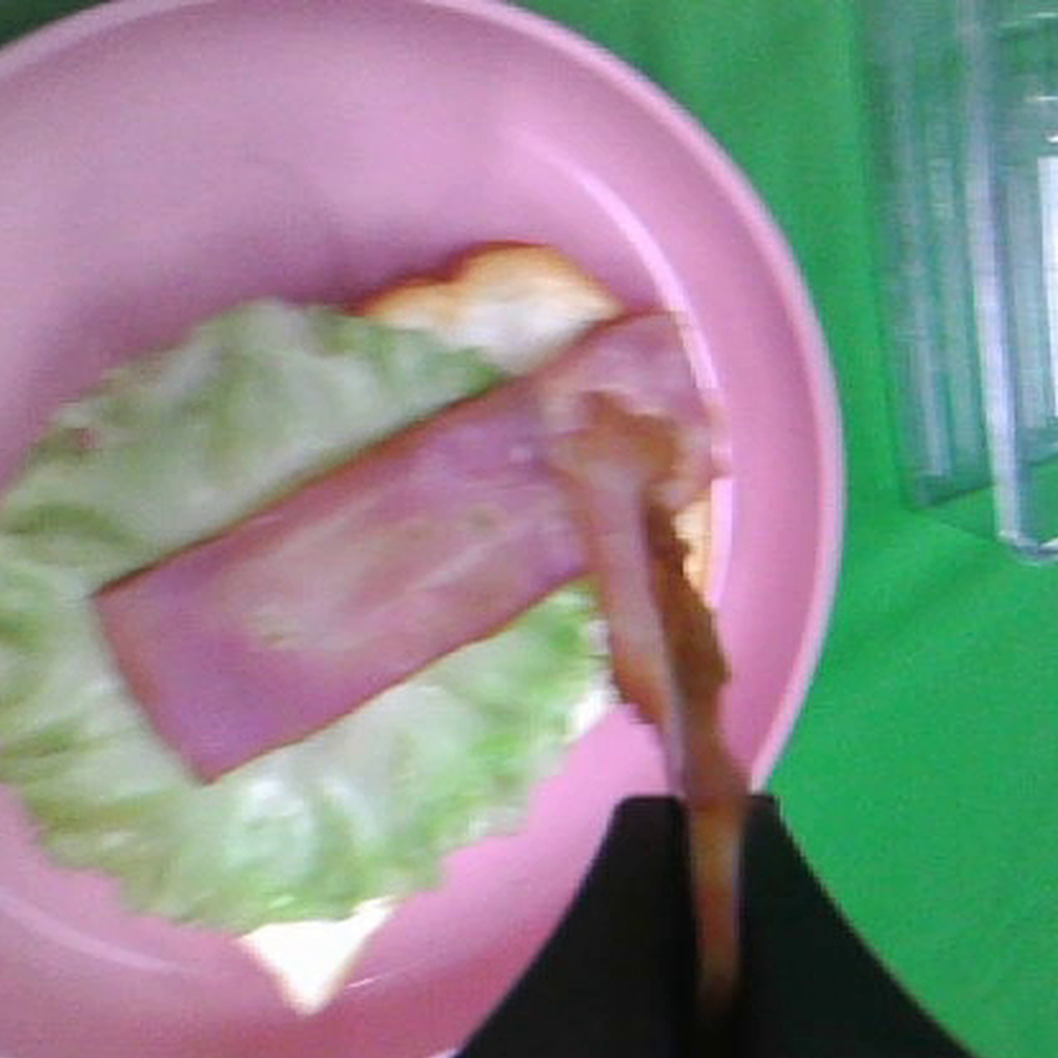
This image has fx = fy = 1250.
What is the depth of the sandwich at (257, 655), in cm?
23.1
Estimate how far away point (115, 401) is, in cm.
21.1
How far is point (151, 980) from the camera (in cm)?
24.1
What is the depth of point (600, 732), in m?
0.28
